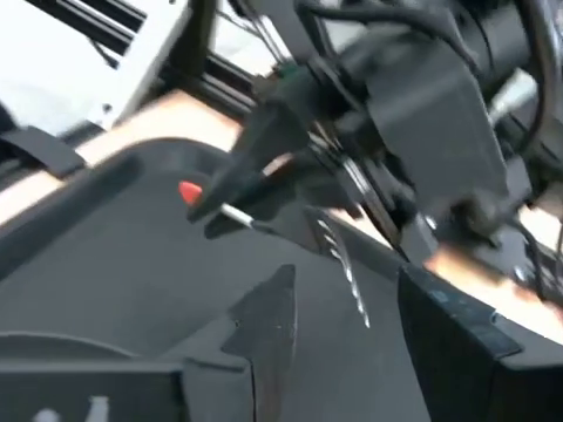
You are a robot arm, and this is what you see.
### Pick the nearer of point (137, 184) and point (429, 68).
Point (429, 68).

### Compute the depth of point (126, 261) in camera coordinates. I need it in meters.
0.283 m.

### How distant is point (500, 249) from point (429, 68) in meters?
0.330 m.

